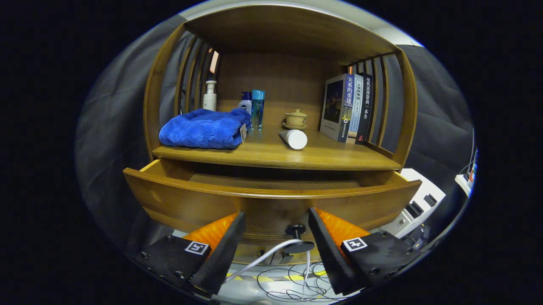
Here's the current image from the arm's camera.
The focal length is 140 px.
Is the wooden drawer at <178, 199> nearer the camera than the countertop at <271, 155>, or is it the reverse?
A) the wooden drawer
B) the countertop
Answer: A
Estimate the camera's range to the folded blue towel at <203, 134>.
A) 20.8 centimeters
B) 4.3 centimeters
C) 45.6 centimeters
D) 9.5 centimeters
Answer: A
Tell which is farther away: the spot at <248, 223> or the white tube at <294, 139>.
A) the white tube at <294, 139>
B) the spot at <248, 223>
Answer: A
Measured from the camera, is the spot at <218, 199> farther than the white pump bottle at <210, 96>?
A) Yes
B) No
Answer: B
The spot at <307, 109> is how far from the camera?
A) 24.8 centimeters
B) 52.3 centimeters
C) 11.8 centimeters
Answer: B
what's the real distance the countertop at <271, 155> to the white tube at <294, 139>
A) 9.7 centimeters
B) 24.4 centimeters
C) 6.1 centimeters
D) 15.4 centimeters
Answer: C
